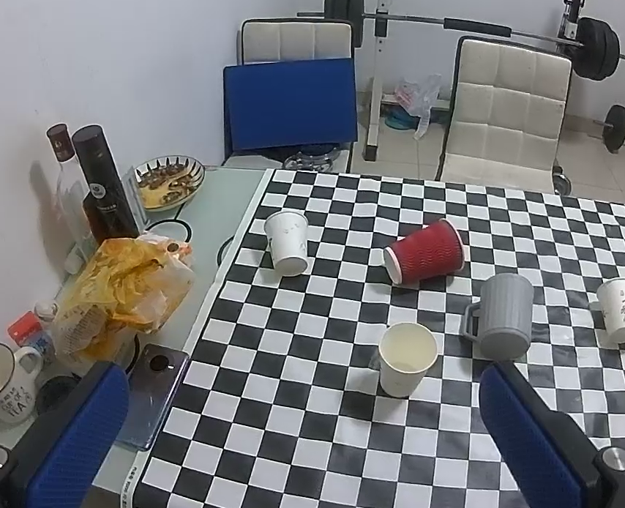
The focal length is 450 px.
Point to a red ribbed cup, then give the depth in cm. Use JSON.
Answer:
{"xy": [427, 251], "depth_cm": 71.1}

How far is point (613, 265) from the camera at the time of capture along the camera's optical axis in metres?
0.762

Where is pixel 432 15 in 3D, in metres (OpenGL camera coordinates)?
(0.689, 1.342, -2.230)

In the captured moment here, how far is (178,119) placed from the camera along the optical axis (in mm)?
1192

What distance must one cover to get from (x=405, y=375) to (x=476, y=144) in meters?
1.224

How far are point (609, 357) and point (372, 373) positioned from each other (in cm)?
40.8

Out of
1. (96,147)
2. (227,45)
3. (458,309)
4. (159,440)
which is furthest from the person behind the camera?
(227,45)

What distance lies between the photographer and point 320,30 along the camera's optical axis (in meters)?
1.484

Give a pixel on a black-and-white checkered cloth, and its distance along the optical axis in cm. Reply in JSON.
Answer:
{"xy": [298, 441], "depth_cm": 56.2}

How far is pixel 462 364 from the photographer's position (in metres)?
0.638

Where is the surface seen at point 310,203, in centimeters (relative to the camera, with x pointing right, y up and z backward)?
(-0.4, 10.1, -90.5)

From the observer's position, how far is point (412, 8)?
222.5 cm

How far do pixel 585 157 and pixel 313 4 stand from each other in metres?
1.878

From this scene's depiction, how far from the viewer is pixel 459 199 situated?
90.8cm

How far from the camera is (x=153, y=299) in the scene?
0.578 m

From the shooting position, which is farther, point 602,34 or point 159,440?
point 602,34

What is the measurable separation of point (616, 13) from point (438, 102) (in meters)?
1.318

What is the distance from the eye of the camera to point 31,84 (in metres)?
0.605

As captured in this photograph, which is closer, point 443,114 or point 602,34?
point 602,34
